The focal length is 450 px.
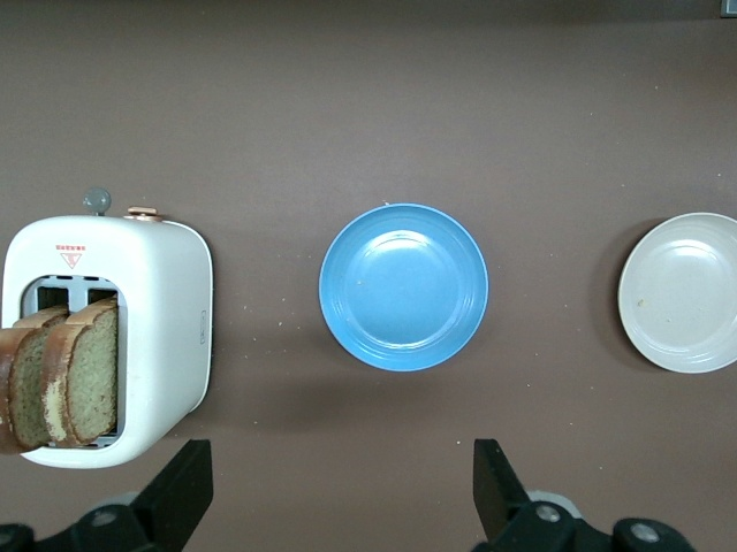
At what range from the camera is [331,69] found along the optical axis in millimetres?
526

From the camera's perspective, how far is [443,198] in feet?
1.78

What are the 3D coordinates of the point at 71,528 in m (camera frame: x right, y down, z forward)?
(-0.069, 0.056, 0.101)

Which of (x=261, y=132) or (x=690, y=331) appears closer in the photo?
(x=261, y=132)

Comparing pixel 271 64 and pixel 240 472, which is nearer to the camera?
pixel 271 64

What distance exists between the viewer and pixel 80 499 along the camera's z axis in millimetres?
555

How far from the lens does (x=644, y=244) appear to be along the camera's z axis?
54.2 cm

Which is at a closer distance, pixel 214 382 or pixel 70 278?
pixel 70 278

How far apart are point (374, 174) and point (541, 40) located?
25.8cm

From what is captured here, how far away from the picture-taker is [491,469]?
12.7 centimetres

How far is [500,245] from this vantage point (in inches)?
21.70

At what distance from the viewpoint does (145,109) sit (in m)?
0.52

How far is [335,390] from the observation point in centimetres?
55.6

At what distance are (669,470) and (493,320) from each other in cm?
31.5

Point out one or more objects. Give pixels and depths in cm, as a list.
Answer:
- white toaster (161, 288): 39.6 cm
- beige plate (684, 292): 55.8 cm
- blue plate (402, 288): 54.3 cm

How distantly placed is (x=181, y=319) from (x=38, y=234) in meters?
0.14

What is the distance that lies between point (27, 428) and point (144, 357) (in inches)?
3.66

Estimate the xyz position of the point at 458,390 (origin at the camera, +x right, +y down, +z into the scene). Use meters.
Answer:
(0.109, 0.139, 0.563)
